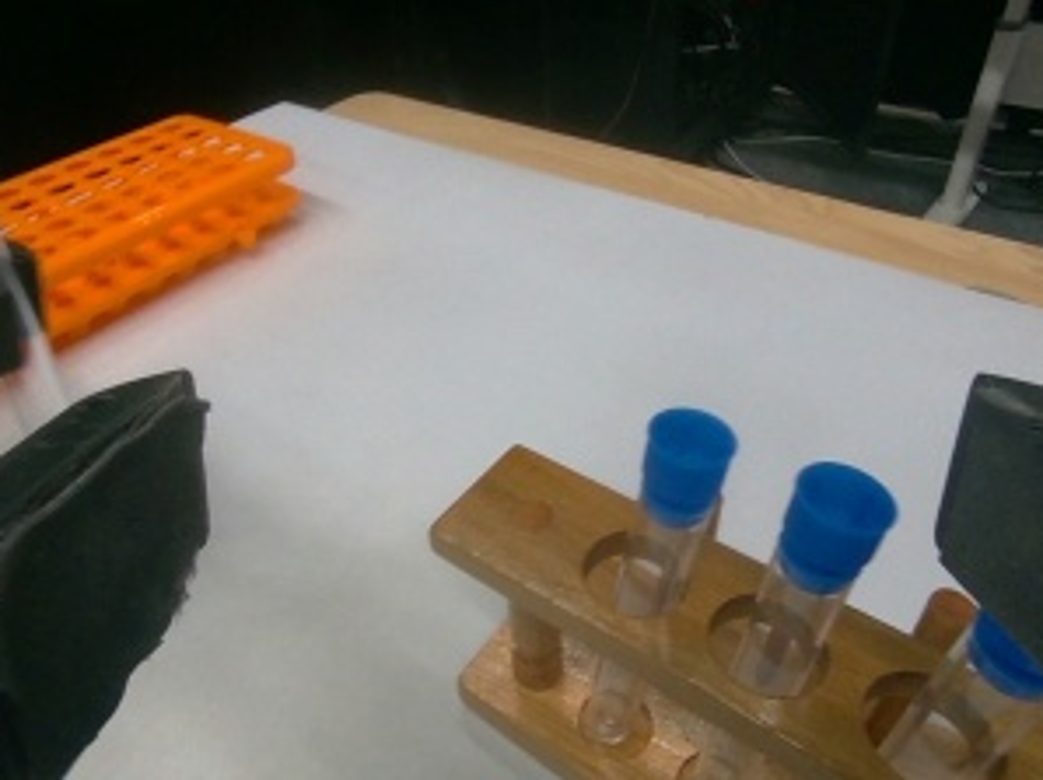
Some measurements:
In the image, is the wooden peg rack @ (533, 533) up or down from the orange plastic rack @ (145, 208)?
Down.
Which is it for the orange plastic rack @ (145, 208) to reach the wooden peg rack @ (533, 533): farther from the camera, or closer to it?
Closer.
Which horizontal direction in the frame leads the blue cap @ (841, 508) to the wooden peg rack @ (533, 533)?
Left.
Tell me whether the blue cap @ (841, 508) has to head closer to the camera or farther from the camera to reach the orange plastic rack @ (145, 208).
Farther.
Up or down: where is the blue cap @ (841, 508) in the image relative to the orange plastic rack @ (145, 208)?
Down.
